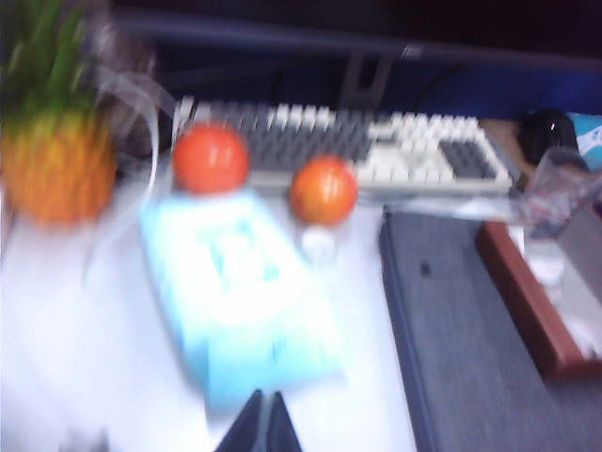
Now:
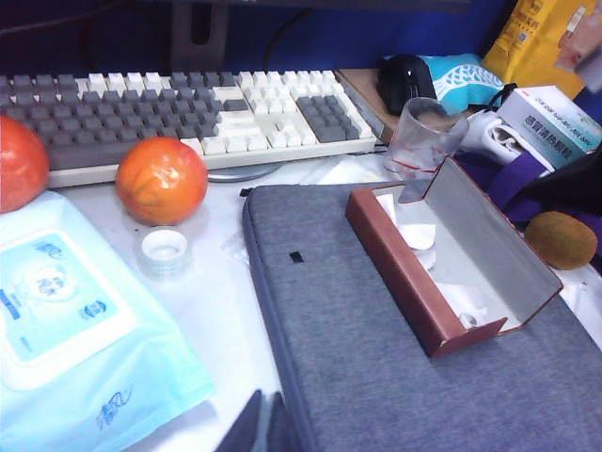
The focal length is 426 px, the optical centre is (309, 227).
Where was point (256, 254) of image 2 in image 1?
[390, 265]
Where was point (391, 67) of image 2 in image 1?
[534, 120]
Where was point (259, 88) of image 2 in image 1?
[407, 127]
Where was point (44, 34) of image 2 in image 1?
[249, 73]
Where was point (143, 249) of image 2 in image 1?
[303, 242]
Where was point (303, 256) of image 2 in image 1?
[432, 273]
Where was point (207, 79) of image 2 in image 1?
[365, 116]
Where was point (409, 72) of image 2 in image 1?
[552, 127]
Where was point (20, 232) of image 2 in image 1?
[224, 213]
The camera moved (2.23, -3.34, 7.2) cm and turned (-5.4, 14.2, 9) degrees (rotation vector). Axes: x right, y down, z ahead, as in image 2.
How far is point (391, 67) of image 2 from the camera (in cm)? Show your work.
In image 1: (534, 120)
Lens distortion: small
With the camera's turn undone = (534, 120) rotated by (5.4, -14.2, -9) degrees = (397, 63)
Parallax in x = 397 - 391 = 6 px, too small to triangulate
Depth by eye: about 61.4 cm
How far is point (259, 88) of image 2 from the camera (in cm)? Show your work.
In image 1: (407, 127)
Lens distortion: small
With the camera's turn undone = (407, 127) rotated by (5.4, -14.2, -9) degrees = (281, 80)
Parallax in x = 281 - 259 = 22 px
Pixels from centre = 281 - 309 = -28 px
Depth = (focal length * move right - pixels from centre * move ahead) / parallax = (426 * 2.23 - (-28) * 7.2) / 22 = (949.98 - (-201.6)) / 22 = 1151.58 / 22 = 52.3 cm
